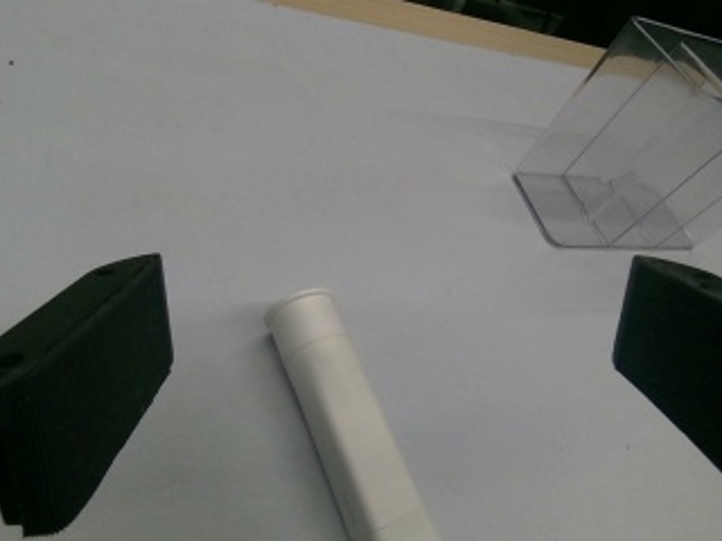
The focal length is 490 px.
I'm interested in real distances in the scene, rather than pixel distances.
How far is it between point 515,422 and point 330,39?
0.859ft

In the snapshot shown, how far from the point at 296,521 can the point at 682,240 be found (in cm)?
28.4

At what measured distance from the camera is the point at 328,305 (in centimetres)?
17.3

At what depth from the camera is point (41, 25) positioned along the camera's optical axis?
0.776 feet

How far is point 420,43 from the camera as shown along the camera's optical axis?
362mm

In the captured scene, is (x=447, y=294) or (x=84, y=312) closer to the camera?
(x=84, y=312)

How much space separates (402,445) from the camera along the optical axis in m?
0.176

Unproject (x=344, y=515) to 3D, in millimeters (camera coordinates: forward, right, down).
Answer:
(148, -5, 74)

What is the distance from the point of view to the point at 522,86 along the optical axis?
14.84 inches

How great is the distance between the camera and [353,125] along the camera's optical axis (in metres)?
0.277

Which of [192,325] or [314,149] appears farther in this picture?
[314,149]

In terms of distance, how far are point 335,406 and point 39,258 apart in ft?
0.377

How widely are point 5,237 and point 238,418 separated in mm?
103

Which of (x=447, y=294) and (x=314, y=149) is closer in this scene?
(x=447, y=294)

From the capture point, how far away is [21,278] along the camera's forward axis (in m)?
0.163

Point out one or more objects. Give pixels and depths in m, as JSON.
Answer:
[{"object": "rimmed cap", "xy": [305, 318], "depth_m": 0.167}]

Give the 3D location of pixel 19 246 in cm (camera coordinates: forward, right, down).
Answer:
(16.9, -11.9, -0.8)

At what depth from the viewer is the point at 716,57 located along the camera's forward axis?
0.259 m
